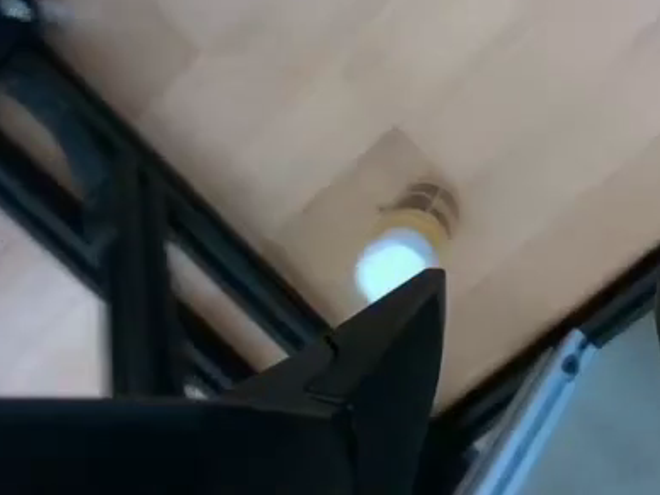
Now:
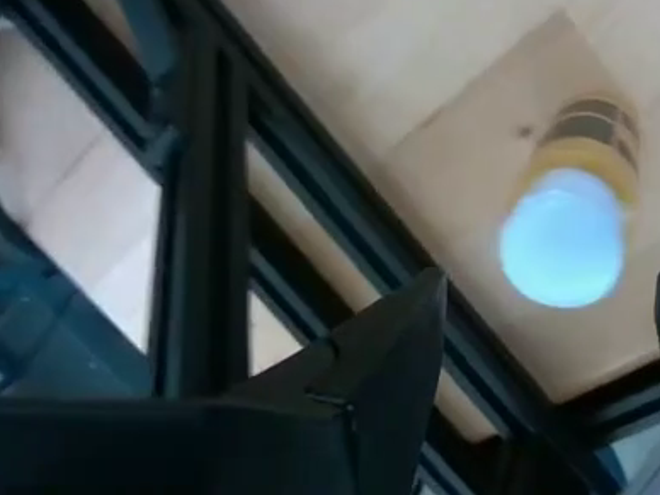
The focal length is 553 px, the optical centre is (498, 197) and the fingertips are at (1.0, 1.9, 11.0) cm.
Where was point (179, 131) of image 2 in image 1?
[112, 237]
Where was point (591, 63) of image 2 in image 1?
[420, 159]
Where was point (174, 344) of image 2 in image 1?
[133, 387]
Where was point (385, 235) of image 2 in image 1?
[278, 297]
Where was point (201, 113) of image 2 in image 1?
[131, 220]
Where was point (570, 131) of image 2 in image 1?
[404, 205]
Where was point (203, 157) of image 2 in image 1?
[135, 256]
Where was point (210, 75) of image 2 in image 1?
[135, 190]
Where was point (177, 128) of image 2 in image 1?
[110, 235]
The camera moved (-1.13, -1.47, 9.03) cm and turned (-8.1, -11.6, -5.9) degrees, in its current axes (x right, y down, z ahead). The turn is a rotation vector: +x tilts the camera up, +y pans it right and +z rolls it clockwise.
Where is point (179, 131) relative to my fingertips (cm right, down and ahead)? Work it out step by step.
Match in image 1: (112, 237)
Lens distortion: small
Corrected for the turn = (112, 237) rotated by (8.1, 11.6, 5.9) degrees = (260, 128)
Parallax in x = 260 − 179 = 81 px
Pixels from centre = 260 − 498 = -238 px
Depth = (focal length × move right − pixels from centre × move ahead) ÷ parallax = (553 × (-1.13) − (-238) × 9.03) ÷ 81 = (-624.89 − (-2149.14)) ÷ 81 = 1524.25 ÷ 81 = 18.8 cm
Right of the camera ≈ -11.0 cm
Down from the camera ≈ -2.3 cm
From the fingertips = (right, down, depth) − fingertips = (-11.0, -2.3, 18.8) − (1.0, 1.9, 11.0) = (-12.0, -4.2, 7.8) cm
If I closed now, would that point be between the fingertips? no
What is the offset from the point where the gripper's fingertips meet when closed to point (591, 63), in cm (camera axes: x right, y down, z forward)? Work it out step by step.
Match in image 1: (420, 159)
Lens distortion: small
Corrected for the turn = (420, 159) rotated by (8.1, 11.6, 5.9) degrees = (541, 77)
Parallax in x = 541 − 591 = -50 px
Pixels from centre = 541 − 498 = 43 px
Depth = (focal length × move right − pixels from centre × move ahead) ÷ parallax = (553 × (-1.13) − 43 × 9.03) ÷ (-50) = (-624.89 − 388.29) ÷ (-50) = -1013.18 ÷ (-50) = 20.3 cm
Right of the camera = (x − centre x) × depth ÷ focal length = (591 − 498) × 20.3 ÷ 553 = 3.4 cm
Down from the camera = (y − centre y) × depth ÷ focal length = (63 − 197) × 20.3 ÷ 553 = -4.9 cm
From the fingertips = (right, down, depth) − fingertips = (3.4, -4.9, 20.3) − (1.0, 1.9, 11.0) = (2.4, -6.8, 9.3) cm
If I closed now, would that point be between the fingertips? no
